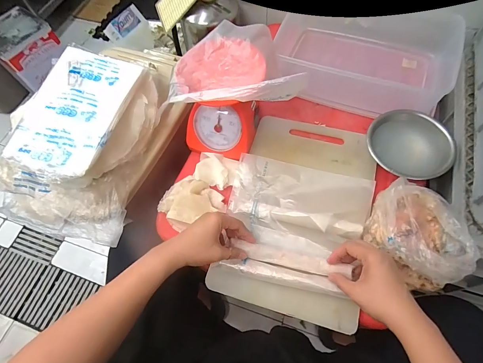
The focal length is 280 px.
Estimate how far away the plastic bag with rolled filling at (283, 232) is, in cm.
50.8
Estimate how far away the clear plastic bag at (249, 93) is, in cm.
52.7
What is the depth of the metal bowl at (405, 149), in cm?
54.5
